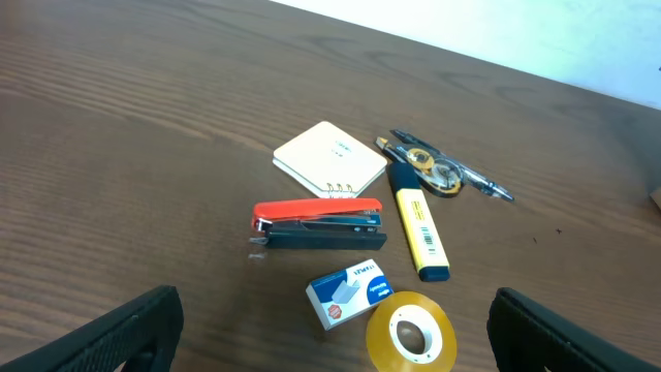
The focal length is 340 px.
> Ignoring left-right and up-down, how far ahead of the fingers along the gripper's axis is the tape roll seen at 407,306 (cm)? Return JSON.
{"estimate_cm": 9.3}
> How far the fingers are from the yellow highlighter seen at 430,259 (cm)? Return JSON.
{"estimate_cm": 17.7}
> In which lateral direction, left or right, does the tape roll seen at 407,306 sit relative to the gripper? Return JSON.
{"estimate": "right"}
